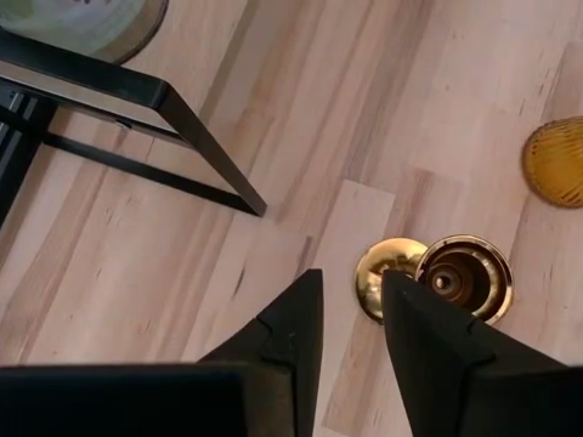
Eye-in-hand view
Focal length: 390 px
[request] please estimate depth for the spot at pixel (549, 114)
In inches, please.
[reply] 11.5
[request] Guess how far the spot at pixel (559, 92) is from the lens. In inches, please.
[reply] 11.6
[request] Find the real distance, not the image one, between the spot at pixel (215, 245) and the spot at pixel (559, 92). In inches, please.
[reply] 11.6
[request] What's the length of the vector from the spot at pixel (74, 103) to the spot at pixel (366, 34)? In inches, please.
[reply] 9.4
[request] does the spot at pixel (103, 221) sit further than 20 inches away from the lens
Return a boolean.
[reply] false
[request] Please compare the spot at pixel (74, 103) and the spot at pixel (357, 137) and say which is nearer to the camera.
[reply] spot at pixel (74, 103)
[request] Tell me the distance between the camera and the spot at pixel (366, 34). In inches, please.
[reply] 12.7
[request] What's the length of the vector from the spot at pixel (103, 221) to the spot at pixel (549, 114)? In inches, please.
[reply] 14.3
